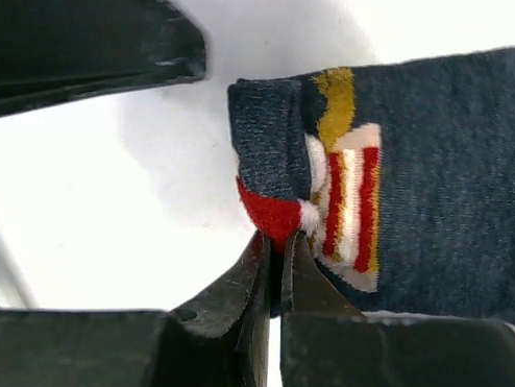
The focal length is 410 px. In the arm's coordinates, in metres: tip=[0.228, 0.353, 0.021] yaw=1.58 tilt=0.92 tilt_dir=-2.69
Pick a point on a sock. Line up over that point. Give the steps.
Sock: at (450, 185)
Where the gripper would land: (297, 234)
Offset right in the image ≈ 0.058 m
Offset up in the image ≈ 0.021 m
Image right, in the arm's axes = (cos(yaw), sin(yaw)) = (cos(1.58), sin(1.58)) = (-0.009, 1.000)
Image up, in the arm's axes = (-sin(yaw), cos(yaw)) = (-1.000, -0.009)
Move = offset right × image right + offset up × image up = 0.058 × (-0.009, 1.000) + 0.021 × (-1.000, -0.009) = (-0.022, 0.058) m
Target = tip + move = (0.228, 0.353) + (-0.022, 0.058) = (0.206, 0.411) m
Length of the move = √((-0.022)² + 0.058²) = 0.062 m
Lined up already (within 0.02 m)? 0.062 ≥ 0.02, so no
